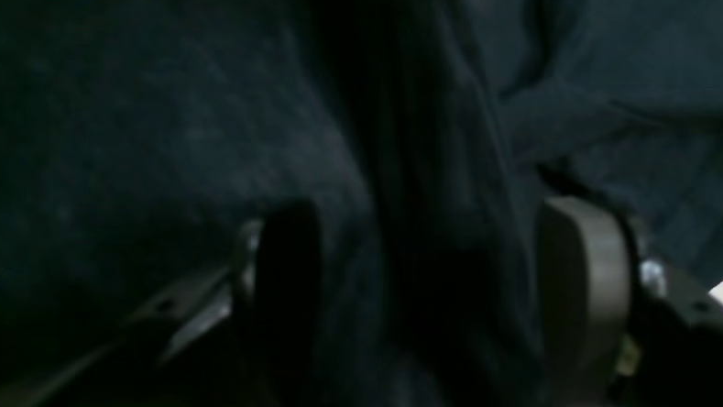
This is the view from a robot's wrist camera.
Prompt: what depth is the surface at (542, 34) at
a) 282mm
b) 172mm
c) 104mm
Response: b

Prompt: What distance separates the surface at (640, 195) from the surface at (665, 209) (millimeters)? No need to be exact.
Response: 17mm.

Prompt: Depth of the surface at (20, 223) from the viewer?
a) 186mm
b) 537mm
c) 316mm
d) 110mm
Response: d

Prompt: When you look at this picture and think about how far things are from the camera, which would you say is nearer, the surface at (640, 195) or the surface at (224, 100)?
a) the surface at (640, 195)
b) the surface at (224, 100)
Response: b

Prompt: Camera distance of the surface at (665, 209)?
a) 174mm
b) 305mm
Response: a

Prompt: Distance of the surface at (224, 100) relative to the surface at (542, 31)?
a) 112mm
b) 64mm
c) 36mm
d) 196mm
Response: a

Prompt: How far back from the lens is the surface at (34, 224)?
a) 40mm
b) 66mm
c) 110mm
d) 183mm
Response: c

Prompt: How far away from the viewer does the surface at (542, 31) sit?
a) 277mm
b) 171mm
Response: b

